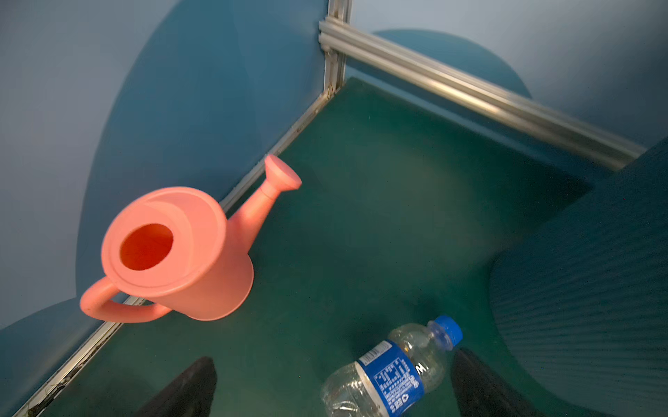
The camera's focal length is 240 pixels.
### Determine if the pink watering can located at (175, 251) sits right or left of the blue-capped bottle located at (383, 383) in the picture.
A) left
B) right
A

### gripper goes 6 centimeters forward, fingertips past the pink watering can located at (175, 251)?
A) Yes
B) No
B

